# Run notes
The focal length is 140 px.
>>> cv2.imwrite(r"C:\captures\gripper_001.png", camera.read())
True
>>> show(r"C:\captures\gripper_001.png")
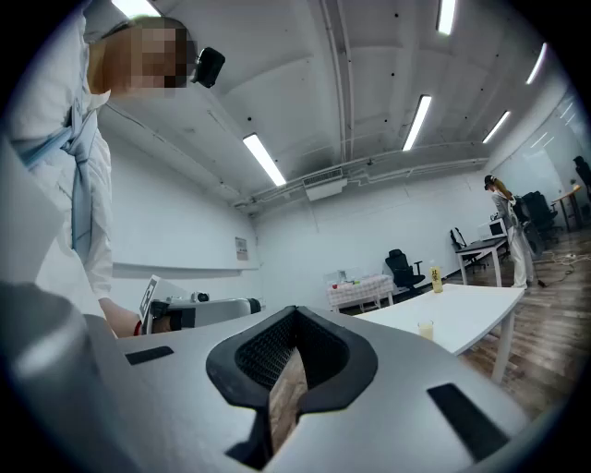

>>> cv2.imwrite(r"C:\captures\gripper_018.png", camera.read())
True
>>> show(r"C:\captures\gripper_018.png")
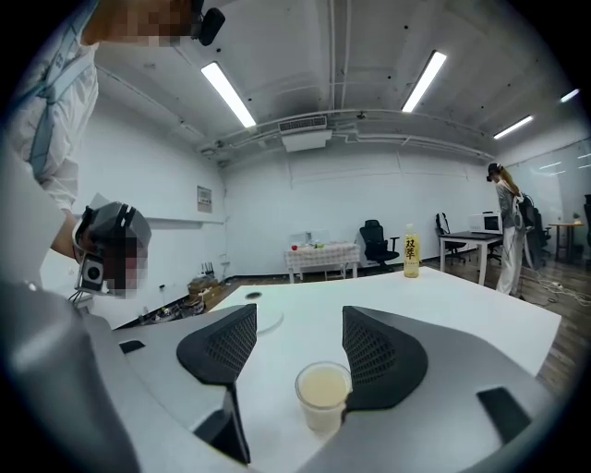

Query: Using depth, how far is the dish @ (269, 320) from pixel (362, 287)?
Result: Roughly 1.1 ft.
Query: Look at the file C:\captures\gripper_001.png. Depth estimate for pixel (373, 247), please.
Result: Roughly 9.6 ft.
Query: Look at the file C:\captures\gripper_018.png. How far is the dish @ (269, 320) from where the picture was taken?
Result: Roughly 1.1 ft.
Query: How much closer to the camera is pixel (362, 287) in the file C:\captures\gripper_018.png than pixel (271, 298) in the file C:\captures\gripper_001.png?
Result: 9.4 ft.
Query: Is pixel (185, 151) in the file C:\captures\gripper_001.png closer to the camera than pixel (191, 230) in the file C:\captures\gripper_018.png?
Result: Yes.
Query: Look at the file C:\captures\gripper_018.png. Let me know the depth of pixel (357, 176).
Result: Roughly 8.8 ft.
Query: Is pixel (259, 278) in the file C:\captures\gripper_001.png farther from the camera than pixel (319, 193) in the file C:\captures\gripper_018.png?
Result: Yes.
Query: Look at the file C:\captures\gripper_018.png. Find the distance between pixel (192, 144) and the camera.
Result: Roughly 6.7 ft.
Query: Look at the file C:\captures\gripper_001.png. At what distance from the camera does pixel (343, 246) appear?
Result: Roughly 10.2 ft.
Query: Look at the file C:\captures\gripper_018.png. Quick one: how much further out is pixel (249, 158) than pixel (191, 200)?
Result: Roughly 2.4 ft.
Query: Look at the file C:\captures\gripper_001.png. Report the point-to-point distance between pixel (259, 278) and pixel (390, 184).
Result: Roughly 13.7 ft.
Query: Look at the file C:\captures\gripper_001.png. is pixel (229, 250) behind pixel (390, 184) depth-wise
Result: No.
